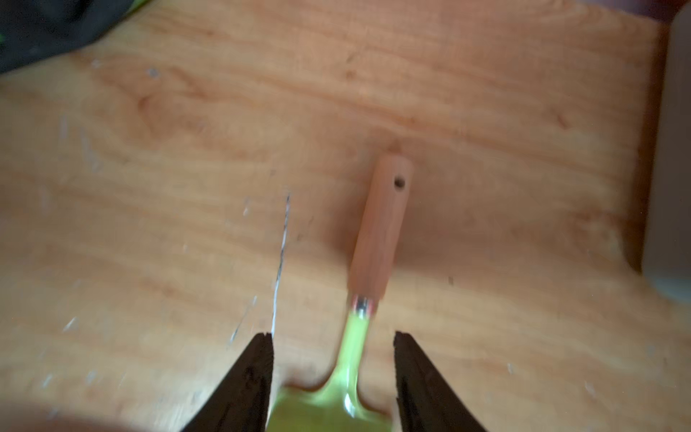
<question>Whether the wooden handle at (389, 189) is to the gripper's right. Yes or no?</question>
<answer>yes</answer>
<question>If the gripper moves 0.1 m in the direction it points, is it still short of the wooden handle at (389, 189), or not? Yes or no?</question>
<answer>no</answer>
